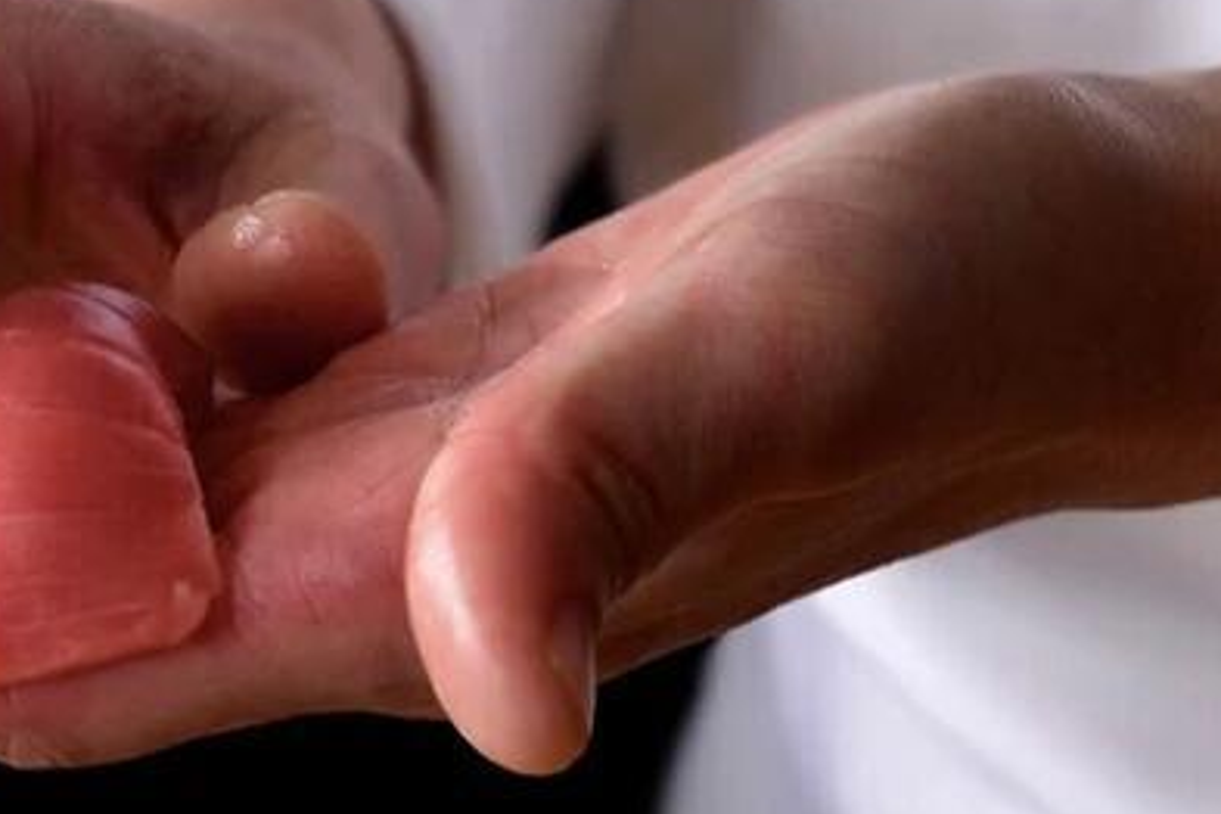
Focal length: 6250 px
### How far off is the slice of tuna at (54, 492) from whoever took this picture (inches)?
29.5 in.

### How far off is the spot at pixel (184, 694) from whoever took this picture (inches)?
28.6 in.

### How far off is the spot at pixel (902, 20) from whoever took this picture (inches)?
36.0 in.

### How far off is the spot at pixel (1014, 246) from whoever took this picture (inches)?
28.4 in.

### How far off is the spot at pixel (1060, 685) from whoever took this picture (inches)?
36.0 in.

